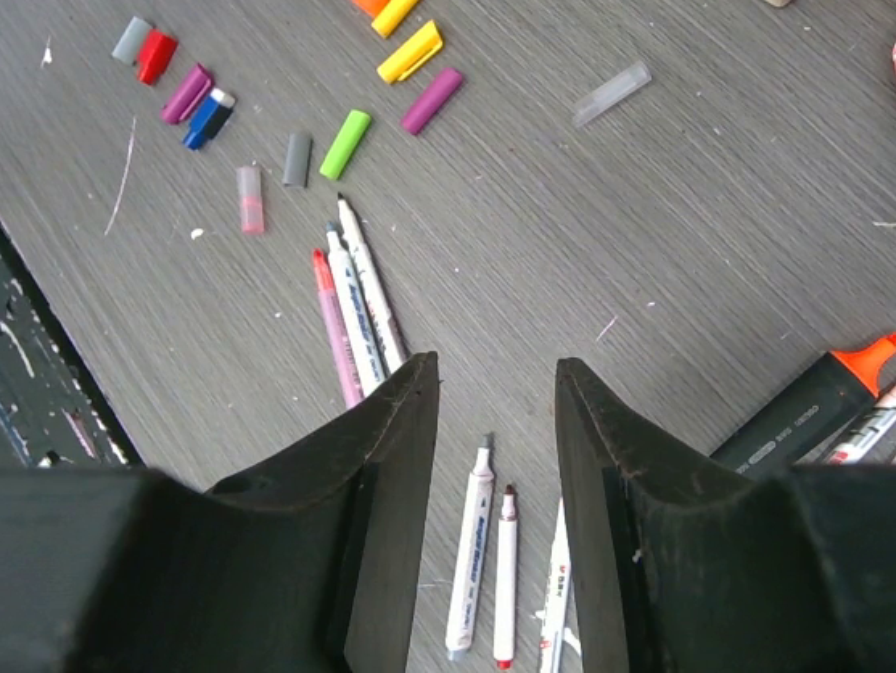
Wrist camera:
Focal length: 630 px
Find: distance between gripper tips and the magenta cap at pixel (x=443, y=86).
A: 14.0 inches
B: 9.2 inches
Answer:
B
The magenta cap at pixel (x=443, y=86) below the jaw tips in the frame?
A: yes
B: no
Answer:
B
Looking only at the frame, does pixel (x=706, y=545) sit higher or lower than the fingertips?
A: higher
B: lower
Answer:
B
